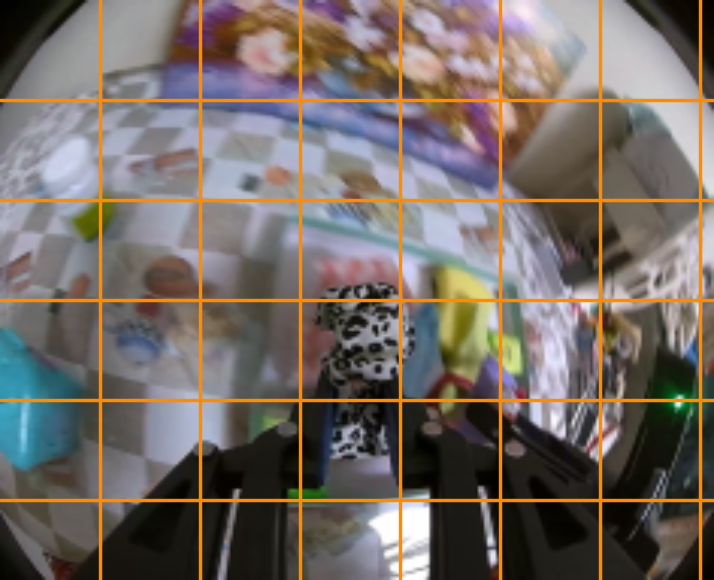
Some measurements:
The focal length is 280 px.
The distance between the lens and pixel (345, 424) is 4.1 in.
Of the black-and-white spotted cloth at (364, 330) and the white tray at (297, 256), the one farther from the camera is the white tray.
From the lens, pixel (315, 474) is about 2.5 in away.
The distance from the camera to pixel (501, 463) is 2.4 in.
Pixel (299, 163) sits 11.4 in from the camera.
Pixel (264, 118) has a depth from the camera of 11.8 in.
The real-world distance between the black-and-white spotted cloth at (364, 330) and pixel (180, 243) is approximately 8.1 in.
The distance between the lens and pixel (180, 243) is 8.3 in.
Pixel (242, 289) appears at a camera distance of 8.7 in.
